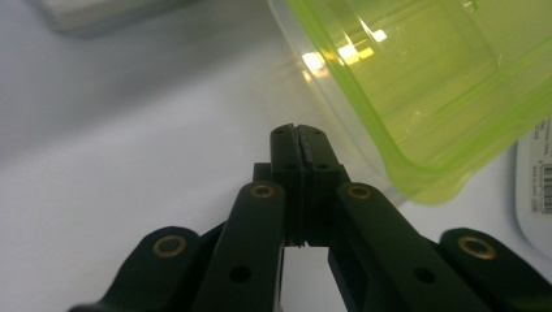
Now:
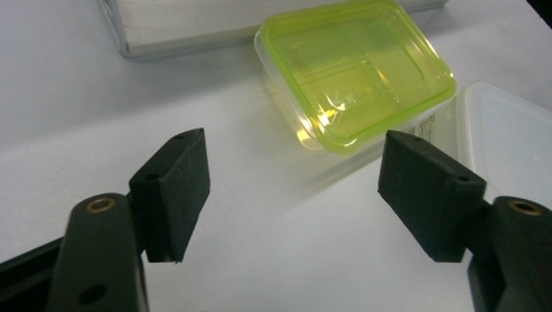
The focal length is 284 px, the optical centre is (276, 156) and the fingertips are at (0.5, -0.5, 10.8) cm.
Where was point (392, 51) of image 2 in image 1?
out of view
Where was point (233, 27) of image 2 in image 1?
out of view
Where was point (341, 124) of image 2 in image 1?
[420, 136]
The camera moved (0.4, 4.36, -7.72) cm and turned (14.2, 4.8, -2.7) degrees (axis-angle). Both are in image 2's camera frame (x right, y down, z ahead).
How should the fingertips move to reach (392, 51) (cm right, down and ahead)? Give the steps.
In image 1: out of view, so can't triangulate
Depth by eye ≈ 24.2 cm
Right of the camera = (x - centre x) · depth / focal length = (392 - 276) · 24.2 / 284 = 9.9 cm
Down from the camera = (y - centre y) · depth / focal length = (51 - 156) · 24.2 / 284 = -8.9 cm
From the fingertips = (right, down, depth) - fingertips = (9.9, -8.9, 24.2) - (0.5, -0.5, 10.8) = (9.4, -8.4, 13.4) cm
If I closed now, would that point be between the fingertips? no
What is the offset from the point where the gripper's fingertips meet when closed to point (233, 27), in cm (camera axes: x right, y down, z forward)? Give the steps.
In image 1: out of view, so can't triangulate
Depth by eye ≈ 23.1 cm
Right of the camera = (x - centre x) · depth / focal length = (233 - 276) · 23.1 / 284 = -3.5 cm
Down from the camera = (y - centre y) · depth / focal length = (27 - 156) · 23.1 / 284 = -10.5 cm
From the fingertips = (right, down, depth) - fingertips = (-3.5, -10.5, 23.1) - (0.5, -0.5, 10.8) = (-4.0, -10.0, 12.3) cm
If I closed now, would that point be between the fingertips? no
